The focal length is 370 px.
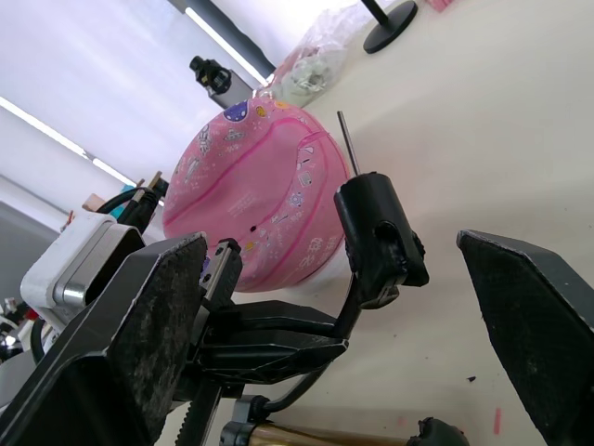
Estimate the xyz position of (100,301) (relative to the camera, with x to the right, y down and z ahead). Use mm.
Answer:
(-34, 14, 63)

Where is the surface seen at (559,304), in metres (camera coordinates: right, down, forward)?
(0.046, 0.014, 0.063)

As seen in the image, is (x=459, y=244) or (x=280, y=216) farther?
(x=280, y=216)

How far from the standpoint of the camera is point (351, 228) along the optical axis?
0.129m

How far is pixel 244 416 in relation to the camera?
0.231 m

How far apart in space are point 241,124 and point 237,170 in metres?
0.038

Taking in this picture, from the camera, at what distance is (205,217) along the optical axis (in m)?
0.333

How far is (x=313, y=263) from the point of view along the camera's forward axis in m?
0.296

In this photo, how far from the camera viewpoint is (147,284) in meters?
0.067

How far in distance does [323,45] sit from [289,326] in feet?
1.829

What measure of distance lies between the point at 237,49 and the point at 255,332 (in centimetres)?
97.9

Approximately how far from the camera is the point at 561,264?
71mm

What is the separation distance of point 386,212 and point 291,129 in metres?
0.184

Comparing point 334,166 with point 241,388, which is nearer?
point 241,388

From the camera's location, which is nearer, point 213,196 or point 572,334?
point 572,334

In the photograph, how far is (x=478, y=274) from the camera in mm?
93

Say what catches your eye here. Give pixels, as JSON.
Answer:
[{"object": "needle", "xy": [347, 142]}]

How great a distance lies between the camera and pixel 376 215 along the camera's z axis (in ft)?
0.403
